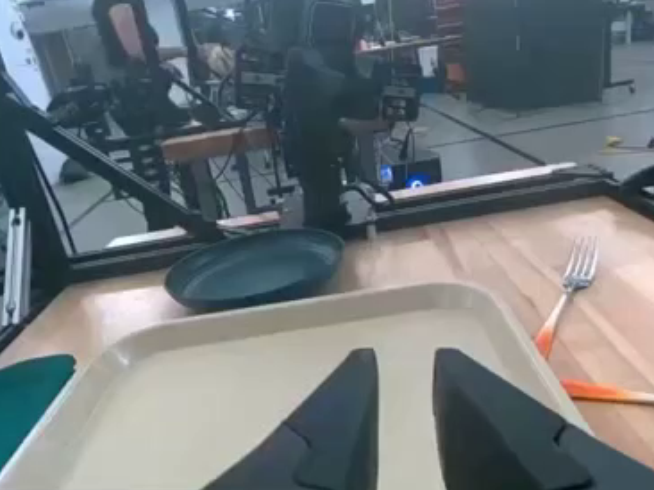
<question>how about the tray seen at [193, 385], up or down from the gripper axis in the gripper cam?</question>
<answer>down</answer>
<question>Find the depth of the tray seen at [193, 385].</question>
<answer>46.8 cm</answer>
<question>Relative to my fingertips, how far to the side is the tray seen at [193, 385]?</question>
<answer>left 14.5 cm</answer>
